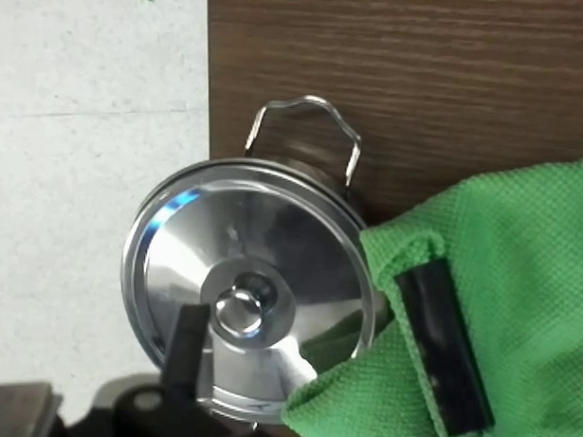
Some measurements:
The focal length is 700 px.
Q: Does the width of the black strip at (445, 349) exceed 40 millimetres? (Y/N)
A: N
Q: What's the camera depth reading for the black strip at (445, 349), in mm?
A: 213 millimetres
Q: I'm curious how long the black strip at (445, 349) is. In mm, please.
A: 55 millimetres
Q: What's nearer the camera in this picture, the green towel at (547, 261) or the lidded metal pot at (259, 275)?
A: the green towel
